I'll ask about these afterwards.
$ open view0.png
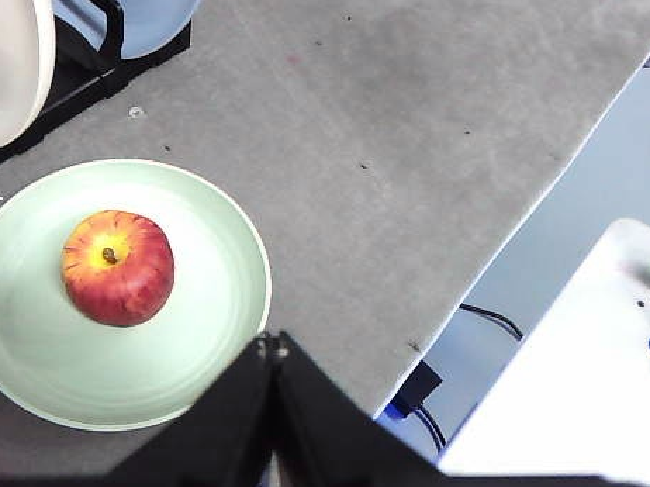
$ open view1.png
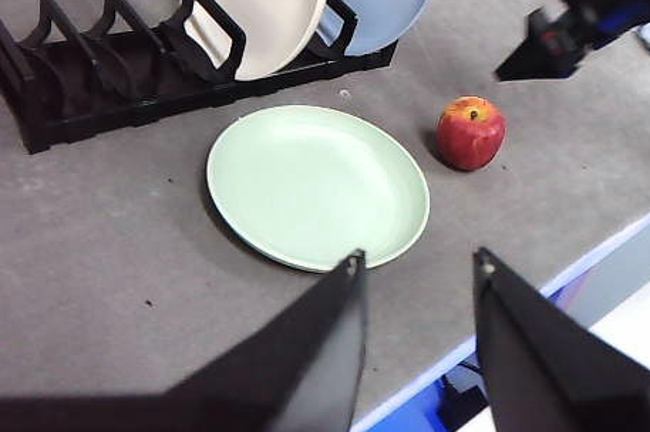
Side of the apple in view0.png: left.
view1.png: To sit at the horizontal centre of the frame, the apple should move left.
